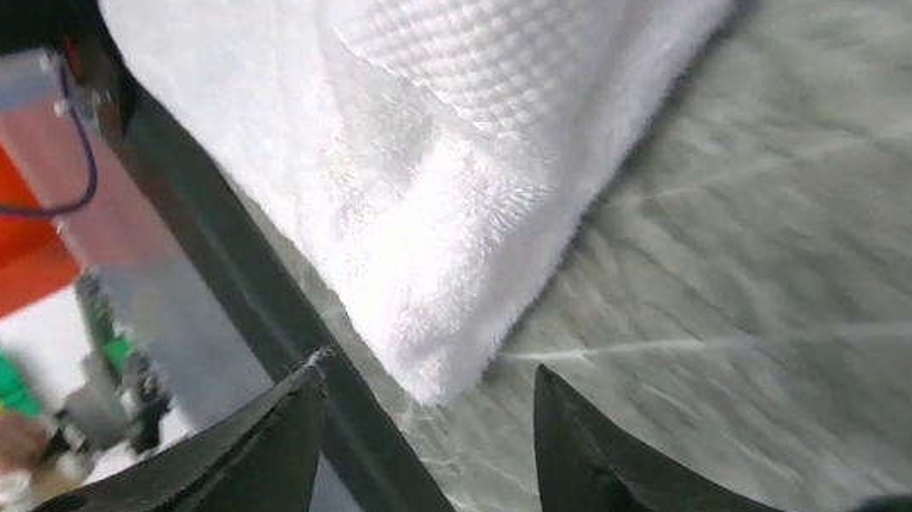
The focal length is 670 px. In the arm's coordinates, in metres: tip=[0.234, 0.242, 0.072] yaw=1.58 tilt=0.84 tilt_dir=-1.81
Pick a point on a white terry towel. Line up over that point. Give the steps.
White terry towel: pixel (380, 105)
Spot straight below the gripper: (610, 264)
Gap right in the image: about -0.053 m
Gap up in the image: about 0.039 m
Image right, in the arm's axes = (cos(yaw), sin(yaw)) = (cos(1.58), sin(1.58)) = (-0.009, 1.000)
Image up, in the arm's axes = (-sin(yaw), cos(yaw)) = (-1.000, -0.009)
Move = gap right * image right + gap up * image up = -0.053 * (-0.009, 1.000) + 0.039 * (-1.000, -0.009) = (-0.039, -0.053) m
Goal = tip + move = (0.234, 0.242) + (-0.039, -0.053) = (0.195, 0.189) m
Length of the move = sqrt((-0.039)^2 + (-0.053)^2) = 0.066 m
Lined up before moving (within 0.02 m)? 0.066 >= 0.02, so no
